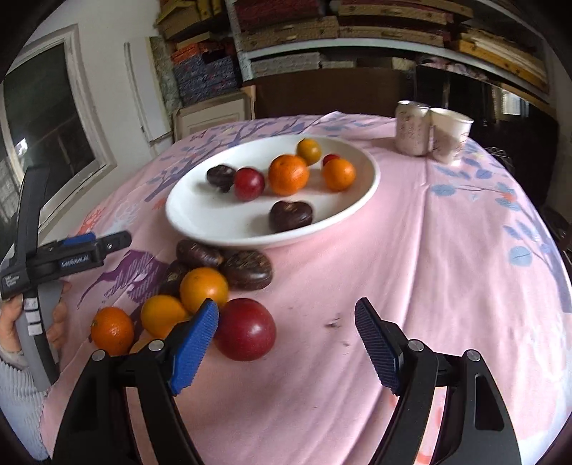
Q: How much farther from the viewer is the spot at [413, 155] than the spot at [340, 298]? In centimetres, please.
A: 15
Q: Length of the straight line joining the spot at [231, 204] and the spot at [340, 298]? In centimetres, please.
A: 17
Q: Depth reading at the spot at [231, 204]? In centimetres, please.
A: 26
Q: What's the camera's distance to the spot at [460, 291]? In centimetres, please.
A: 13
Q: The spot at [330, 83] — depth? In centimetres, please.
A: 89
